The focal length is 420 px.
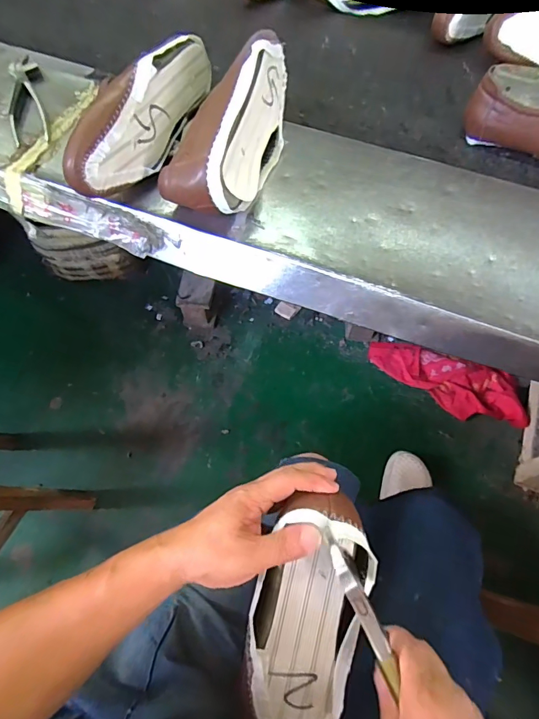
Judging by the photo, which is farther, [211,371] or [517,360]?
[211,371]

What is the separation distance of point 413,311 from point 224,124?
278 millimetres

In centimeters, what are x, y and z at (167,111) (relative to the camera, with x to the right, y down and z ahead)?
(-12.5, -30.3, 51.6)

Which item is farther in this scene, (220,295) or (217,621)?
(220,295)

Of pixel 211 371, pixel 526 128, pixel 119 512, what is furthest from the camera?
pixel 211 371

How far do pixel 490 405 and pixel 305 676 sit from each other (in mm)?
923

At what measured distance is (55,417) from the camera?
112.6cm

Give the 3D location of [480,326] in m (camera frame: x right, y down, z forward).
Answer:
(0.214, -0.033, 0.429)

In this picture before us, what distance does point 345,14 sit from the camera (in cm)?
77.7

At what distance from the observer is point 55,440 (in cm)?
106.2

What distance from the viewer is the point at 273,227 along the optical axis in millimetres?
495

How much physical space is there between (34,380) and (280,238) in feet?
3.184

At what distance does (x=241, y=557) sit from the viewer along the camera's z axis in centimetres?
32.3

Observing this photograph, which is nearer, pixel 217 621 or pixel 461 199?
pixel 217 621

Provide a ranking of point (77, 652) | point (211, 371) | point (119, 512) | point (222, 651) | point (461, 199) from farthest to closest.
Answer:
point (211, 371) → point (119, 512) → point (461, 199) → point (222, 651) → point (77, 652)

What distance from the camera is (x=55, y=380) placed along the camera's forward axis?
3.817 ft

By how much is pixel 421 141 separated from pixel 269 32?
0.257m

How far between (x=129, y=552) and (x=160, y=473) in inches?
29.88

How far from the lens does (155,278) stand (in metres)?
1.306

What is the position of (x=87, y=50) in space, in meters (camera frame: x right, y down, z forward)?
(-0.317, -0.540, 0.739)

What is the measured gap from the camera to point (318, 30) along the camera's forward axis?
75.5 cm

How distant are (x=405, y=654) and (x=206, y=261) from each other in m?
0.422

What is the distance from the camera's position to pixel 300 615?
0.360 m
